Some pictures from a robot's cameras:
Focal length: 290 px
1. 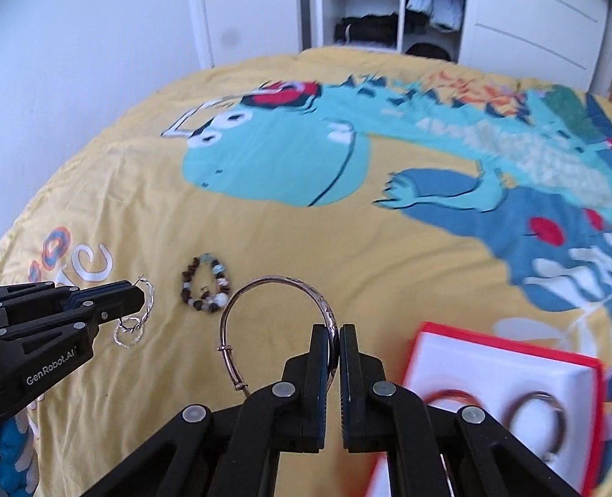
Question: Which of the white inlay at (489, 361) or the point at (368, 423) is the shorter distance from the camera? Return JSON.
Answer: {"answer": "point at (368, 423)"}

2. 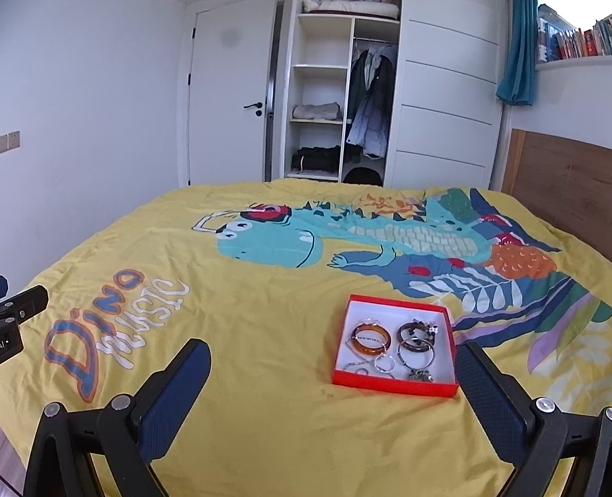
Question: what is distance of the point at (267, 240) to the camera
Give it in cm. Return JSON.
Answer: {"answer_cm": 86.4}

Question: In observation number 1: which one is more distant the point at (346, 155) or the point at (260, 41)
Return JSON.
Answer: {"answer": "point at (260, 41)"}

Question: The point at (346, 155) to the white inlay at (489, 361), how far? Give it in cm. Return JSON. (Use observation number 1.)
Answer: {"answer_cm": 33.7}

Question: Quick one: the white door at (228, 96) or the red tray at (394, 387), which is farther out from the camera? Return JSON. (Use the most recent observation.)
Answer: {"answer": "white door"}

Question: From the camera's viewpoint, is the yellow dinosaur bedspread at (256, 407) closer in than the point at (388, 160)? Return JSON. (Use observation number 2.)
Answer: {"answer": true}

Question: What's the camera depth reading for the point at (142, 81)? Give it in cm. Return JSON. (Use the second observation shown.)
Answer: {"answer_cm": 169.6}

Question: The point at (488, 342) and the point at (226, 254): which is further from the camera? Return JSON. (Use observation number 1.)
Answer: {"answer": "point at (226, 254)"}

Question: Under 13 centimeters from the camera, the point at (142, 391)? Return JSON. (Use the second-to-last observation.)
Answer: {"answer": false}

